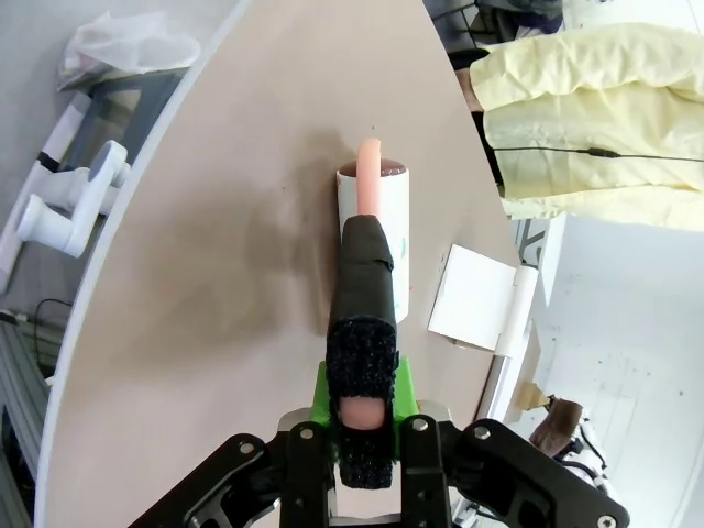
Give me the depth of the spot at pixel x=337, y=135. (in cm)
Roughly 23.7 centimeters from the viewpoint.

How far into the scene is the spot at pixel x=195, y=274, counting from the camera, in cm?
It's about 17.5 centimeters away.

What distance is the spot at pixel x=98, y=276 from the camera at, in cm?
13.4 centimeters, roughly.

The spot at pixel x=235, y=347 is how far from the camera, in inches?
Roughly 8.1 inches from the viewpoint.

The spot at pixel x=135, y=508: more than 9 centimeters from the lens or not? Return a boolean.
true

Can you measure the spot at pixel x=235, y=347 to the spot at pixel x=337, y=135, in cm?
Best guess: 14.1 centimeters.

